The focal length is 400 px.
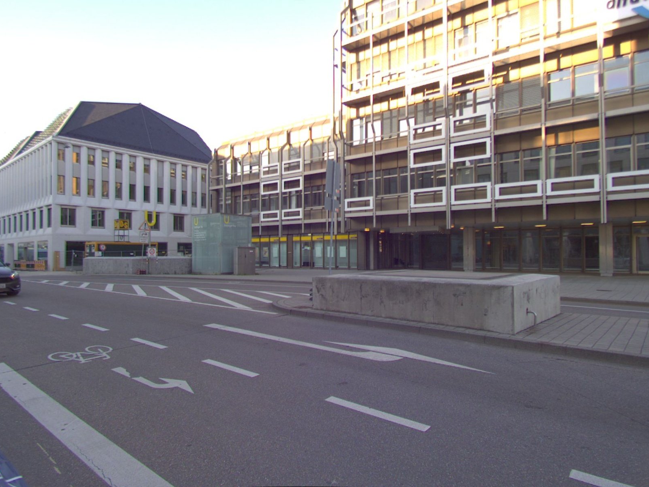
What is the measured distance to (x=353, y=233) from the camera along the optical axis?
33152mm

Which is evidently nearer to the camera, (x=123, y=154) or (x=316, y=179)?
(x=316, y=179)

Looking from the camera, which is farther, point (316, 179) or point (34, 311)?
point (316, 179)

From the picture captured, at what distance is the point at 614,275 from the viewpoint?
77.8 ft

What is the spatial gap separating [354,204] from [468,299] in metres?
23.5

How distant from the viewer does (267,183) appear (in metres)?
36.7

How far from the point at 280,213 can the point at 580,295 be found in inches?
996

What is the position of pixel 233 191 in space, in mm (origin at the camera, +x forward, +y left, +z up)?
(40702, 9287, 5107)

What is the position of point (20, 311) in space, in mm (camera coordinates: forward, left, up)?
(9457, 7391, -1619)

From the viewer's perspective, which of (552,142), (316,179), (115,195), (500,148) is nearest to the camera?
(552,142)

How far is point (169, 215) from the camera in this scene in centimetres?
4881

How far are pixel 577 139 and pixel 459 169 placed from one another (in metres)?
6.21

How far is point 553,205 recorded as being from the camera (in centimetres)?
2265

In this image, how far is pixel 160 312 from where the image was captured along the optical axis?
911 centimetres

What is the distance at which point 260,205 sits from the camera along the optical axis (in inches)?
1463

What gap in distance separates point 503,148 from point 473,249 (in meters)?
6.86

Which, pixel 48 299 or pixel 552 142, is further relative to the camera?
pixel 552 142

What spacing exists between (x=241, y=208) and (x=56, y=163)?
19.5 meters

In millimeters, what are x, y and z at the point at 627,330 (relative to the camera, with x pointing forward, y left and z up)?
(6662, -4762, -1327)

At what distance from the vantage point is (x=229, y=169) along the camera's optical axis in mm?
44378

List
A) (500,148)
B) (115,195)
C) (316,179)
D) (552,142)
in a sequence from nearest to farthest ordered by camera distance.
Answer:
(552,142)
(500,148)
(316,179)
(115,195)

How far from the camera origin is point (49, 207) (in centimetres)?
4001

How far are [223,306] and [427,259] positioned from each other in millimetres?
29742
